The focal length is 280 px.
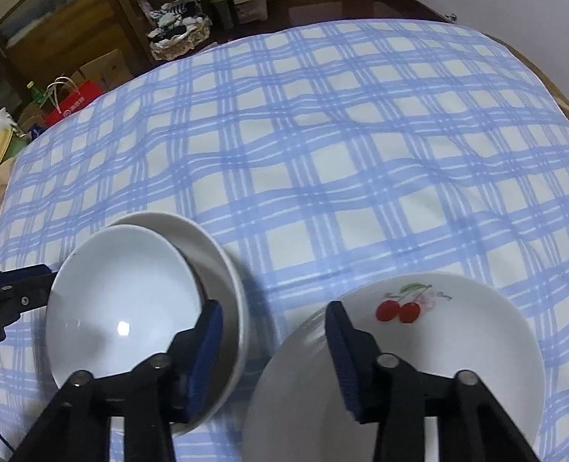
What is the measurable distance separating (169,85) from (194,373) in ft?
1.113

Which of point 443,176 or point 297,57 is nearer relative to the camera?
point 443,176

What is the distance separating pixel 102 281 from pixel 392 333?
0.181 metres

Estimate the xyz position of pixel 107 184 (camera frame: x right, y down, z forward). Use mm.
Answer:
(-186, -50, 250)

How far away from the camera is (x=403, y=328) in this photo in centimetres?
14.8

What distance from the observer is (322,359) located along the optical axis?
0.142m

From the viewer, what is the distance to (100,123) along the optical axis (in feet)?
1.000

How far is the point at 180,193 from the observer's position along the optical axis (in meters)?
0.221

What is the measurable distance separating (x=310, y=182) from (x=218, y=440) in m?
0.196

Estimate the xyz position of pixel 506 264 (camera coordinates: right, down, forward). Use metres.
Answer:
(0.158, 0.023, 0.151)

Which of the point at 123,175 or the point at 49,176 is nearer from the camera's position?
the point at 123,175

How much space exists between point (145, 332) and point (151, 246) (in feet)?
0.203

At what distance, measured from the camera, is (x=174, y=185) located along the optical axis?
0.226 m

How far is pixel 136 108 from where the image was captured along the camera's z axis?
29.0cm

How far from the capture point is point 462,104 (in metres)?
0.223

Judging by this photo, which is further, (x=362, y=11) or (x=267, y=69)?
(x=362, y=11)

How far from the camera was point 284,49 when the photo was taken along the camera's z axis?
0.298 metres

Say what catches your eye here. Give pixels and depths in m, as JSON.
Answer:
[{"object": "white plate", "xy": [433, 366], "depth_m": 0.139}]
